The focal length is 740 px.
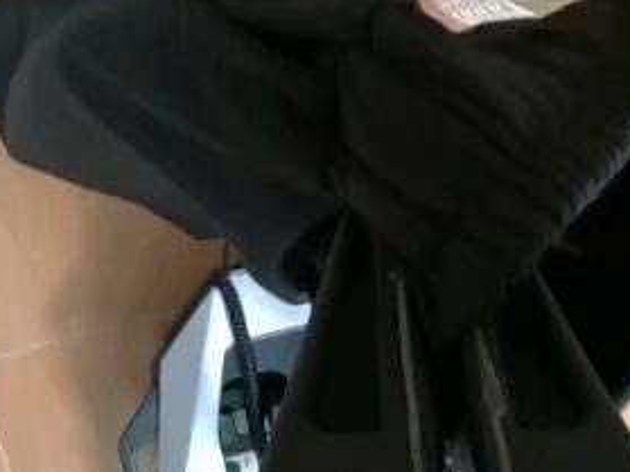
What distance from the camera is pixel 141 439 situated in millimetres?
1034

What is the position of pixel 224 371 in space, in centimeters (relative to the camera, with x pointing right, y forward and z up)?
(-11.8, 99.9, -18.1)

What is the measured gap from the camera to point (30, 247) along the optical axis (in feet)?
3.98

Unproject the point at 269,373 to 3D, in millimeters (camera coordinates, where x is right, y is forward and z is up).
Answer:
(-59, 1010, -187)

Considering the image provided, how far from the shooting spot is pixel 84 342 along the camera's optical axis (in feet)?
4.04

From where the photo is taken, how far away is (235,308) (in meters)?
0.99

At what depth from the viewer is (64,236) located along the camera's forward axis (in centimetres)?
122.1

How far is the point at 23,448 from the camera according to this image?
122.8cm

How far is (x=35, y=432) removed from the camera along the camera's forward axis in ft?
4.03

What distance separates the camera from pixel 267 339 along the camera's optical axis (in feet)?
3.29

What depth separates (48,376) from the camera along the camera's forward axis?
1226 millimetres
